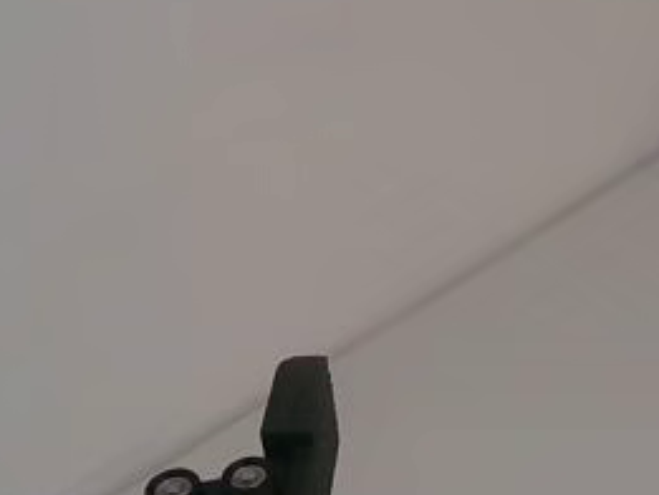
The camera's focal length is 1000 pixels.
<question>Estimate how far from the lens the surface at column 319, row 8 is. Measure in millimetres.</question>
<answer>573 millimetres</answer>
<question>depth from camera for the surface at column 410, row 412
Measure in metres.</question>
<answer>0.536 metres</answer>
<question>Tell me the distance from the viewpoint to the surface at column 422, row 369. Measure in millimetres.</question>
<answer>572 millimetres</answer>
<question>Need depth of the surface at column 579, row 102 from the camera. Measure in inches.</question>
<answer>28.0 inches</answer>
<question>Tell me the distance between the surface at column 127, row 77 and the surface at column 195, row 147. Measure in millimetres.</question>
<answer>51 millimetres</answer>
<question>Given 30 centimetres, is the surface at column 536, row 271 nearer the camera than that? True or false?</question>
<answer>false</answer>
